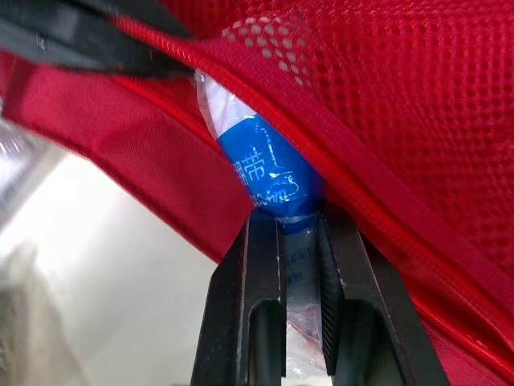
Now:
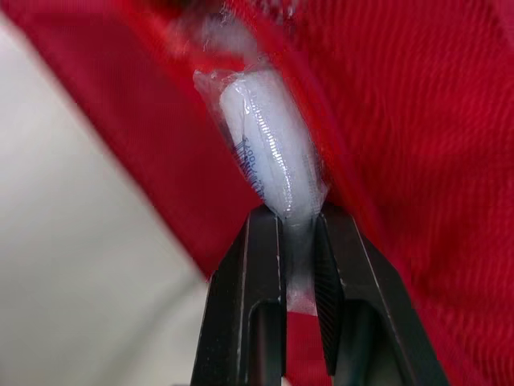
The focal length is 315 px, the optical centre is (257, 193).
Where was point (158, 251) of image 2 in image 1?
hidden
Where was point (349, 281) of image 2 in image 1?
on the gripper
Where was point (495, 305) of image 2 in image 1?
out of view
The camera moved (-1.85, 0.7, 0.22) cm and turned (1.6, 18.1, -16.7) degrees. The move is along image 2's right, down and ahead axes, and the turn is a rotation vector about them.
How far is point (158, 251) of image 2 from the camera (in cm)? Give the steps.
Same point in image 1: hidden, so can't triangulate
Depth: about 13.1 cm
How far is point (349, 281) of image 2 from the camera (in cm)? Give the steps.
Same point in image 1: it moves with the camera, so can't triangulate
Depth: about 6.1 cm
